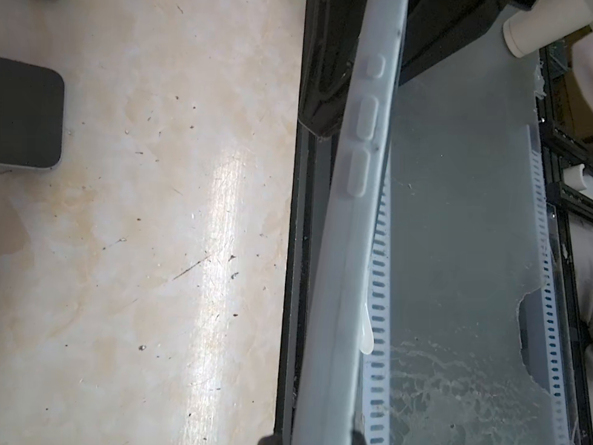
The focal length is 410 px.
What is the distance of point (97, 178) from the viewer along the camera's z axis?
300 millimetres

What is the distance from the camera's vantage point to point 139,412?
286 mm

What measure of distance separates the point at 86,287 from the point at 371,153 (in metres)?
0.261

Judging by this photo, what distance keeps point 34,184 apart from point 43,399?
0.431 ft

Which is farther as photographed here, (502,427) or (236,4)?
(502,427)

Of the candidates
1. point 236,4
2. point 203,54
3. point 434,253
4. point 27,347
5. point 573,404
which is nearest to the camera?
point 27,347

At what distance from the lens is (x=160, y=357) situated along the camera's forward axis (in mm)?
301

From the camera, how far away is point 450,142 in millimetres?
560

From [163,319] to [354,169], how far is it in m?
0.263

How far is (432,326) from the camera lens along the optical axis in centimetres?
46.8

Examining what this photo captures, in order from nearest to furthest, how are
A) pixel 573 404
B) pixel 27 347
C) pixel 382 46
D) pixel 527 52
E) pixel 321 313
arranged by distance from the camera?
pixel 321 313
pixel 382 46
pixel 27 347
pixel 573 404
pixel 527 52

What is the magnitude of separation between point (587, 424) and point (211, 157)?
2.243ft

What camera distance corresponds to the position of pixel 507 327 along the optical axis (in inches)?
21.74

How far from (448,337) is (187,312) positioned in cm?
31.7

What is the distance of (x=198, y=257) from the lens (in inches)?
13.07

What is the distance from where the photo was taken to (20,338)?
10.11 inches

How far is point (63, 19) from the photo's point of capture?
1.015 ft

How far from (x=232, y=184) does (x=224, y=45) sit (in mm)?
127

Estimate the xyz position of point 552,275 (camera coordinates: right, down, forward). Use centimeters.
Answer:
(41.5, 7.9, 65.3)

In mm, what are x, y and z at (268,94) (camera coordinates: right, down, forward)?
(-28, -119, 405)

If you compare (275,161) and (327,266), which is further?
(275,161)

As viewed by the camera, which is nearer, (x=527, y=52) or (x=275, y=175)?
(x=275, y=175)

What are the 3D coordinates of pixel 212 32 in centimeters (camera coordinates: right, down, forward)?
(-7.8, -16.6, 38.2)
